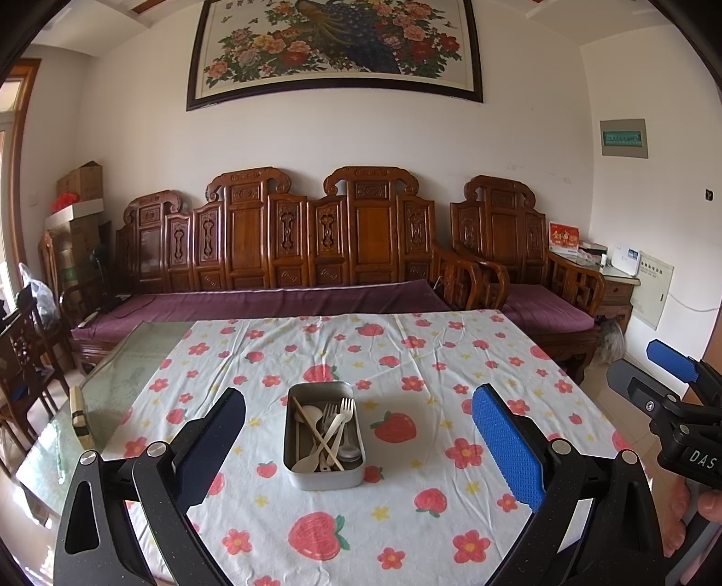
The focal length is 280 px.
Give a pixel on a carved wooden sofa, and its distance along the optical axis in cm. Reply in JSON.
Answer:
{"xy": [286, 254], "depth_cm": 147.3}

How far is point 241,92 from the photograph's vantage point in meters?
1.219

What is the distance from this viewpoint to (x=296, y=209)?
1450mm

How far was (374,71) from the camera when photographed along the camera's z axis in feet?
4.056

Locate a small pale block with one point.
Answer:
[80, 417]

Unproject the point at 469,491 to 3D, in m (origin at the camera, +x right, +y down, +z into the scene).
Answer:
(0.167, 0.298, 0.329)

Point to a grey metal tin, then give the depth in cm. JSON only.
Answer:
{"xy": [324, 475], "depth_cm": 32.6}

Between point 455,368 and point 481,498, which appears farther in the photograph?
point 455,368

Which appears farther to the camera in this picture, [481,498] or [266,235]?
[266,235]

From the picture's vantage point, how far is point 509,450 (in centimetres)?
7.6

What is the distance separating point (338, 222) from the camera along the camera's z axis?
1.475 meters

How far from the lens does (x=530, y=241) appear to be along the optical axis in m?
1.527

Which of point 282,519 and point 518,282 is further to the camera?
point 518,282

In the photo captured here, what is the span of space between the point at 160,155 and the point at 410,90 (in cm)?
154.9

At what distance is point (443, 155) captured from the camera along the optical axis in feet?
4.723

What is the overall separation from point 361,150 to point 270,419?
1.396 metres

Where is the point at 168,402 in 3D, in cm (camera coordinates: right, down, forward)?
(-42.9, 23.7, 48.7)

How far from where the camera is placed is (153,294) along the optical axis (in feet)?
4.617

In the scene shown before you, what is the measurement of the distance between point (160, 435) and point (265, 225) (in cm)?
123.8

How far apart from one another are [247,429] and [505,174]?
180.5 centimetres

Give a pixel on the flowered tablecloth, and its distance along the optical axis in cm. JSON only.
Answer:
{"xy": [406, 364], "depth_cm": 65.7}
